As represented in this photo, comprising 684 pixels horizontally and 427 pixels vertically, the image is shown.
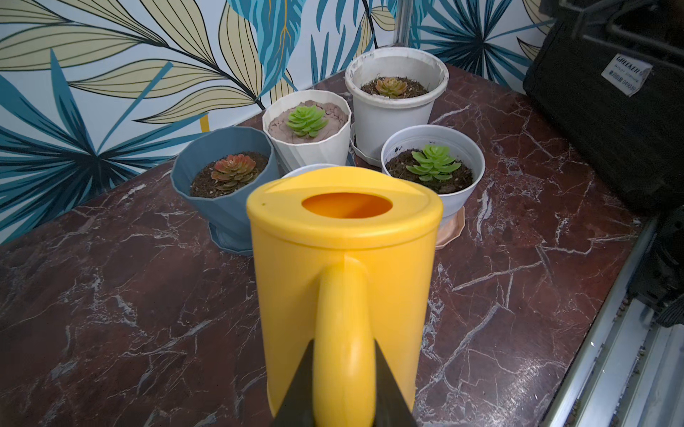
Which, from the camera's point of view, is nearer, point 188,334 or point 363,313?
point 363,313

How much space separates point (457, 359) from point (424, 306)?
243 millimetres

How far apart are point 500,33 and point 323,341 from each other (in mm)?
830

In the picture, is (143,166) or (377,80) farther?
(143,166)

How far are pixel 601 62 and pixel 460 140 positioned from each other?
0.321m

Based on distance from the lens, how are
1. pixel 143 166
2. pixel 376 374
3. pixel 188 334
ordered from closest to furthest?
1. pixel 376 374
2. pixel 188 334
3. pixel 143 166

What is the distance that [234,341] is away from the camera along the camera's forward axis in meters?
0.317

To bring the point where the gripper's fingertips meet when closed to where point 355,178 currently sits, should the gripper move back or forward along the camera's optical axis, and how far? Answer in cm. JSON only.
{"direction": "forward", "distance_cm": 4.2}

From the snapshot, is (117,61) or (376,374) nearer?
(376,374)

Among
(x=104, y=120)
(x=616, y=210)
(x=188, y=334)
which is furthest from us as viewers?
(x=104, y=120)

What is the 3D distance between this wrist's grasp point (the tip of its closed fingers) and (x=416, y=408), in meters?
0.249

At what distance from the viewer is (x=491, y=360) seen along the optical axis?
291mm

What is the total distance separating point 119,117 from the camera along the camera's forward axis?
0.458 meters

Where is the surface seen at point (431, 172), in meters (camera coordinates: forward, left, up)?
(0.315, -0.118, 0.049)

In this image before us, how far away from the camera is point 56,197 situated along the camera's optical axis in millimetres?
459

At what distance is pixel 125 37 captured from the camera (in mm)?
407

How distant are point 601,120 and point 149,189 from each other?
0.847m

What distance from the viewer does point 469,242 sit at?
379 millimetres

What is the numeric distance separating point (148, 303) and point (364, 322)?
0.420 metres

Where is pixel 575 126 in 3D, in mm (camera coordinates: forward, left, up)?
(462, -452, 156)

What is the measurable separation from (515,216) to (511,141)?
0.190m

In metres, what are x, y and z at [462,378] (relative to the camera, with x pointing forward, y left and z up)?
(0.283, -0.143, -0.184)

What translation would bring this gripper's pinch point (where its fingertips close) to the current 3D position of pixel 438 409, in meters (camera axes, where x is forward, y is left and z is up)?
(0.173, -0.108, -0.157)

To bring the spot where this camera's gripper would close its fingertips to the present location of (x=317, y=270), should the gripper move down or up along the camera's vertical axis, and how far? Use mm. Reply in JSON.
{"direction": "up", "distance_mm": 31}

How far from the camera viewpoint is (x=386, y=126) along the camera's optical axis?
0.399 meters

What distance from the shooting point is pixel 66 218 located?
449 mm

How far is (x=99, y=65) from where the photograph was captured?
40.4 centimetres
